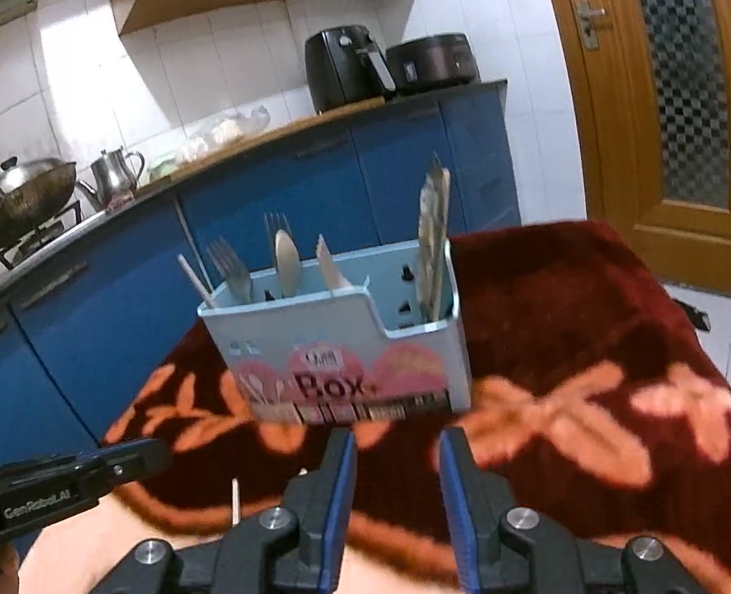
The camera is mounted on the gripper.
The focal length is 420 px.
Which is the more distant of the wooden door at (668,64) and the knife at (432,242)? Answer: wooden door
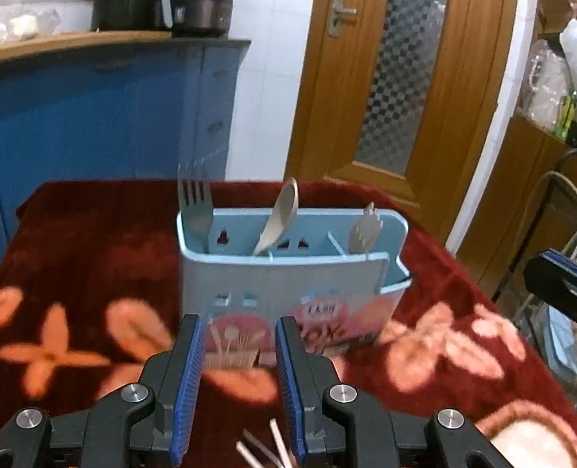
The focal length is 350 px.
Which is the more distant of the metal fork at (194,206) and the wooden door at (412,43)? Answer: wooden door
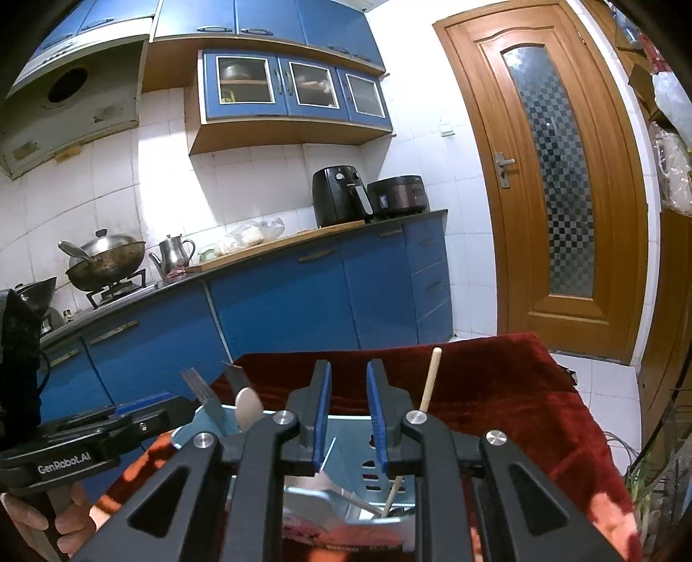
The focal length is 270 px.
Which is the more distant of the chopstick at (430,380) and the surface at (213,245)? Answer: surface at (213,245)
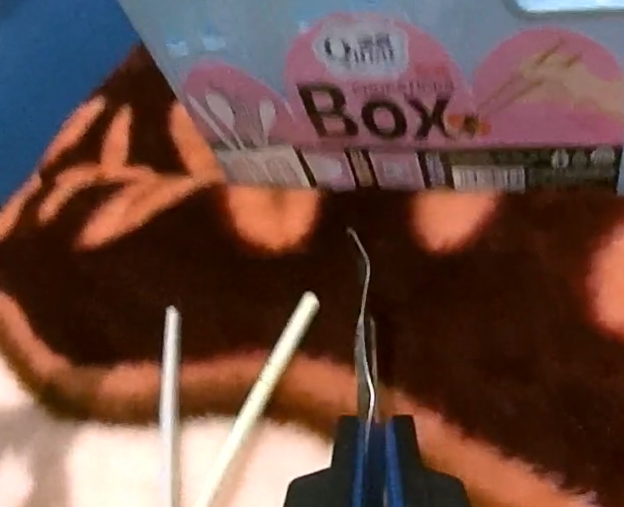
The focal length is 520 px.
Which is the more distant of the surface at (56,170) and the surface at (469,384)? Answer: surface at (56,170)
